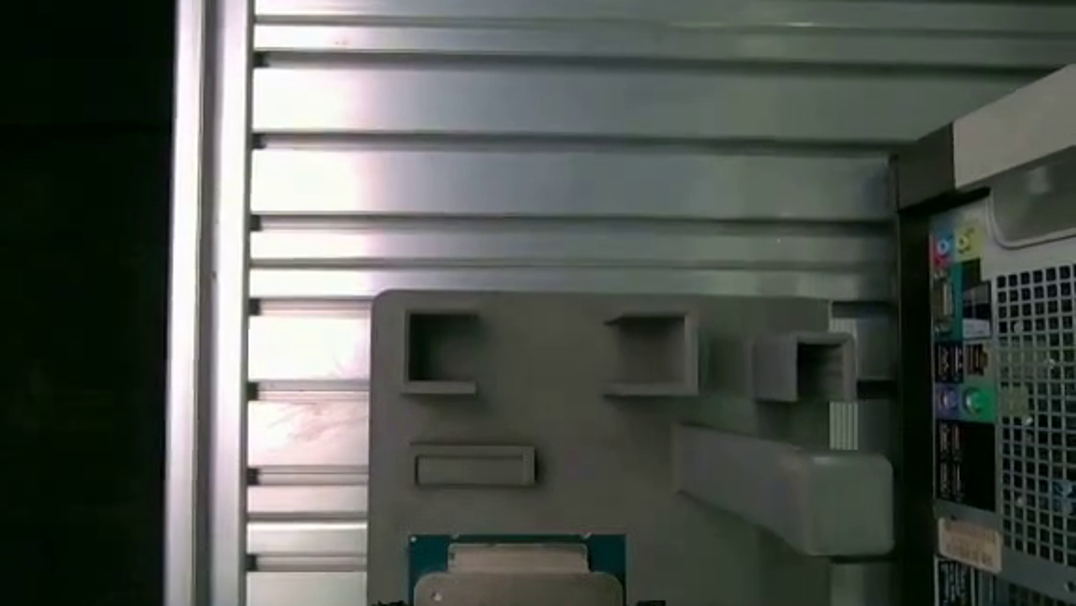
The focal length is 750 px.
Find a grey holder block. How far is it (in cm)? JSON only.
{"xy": [822, 499], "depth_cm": 21.0}
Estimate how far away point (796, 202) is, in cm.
36.3
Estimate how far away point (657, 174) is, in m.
0.361
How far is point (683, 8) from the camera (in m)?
0.365
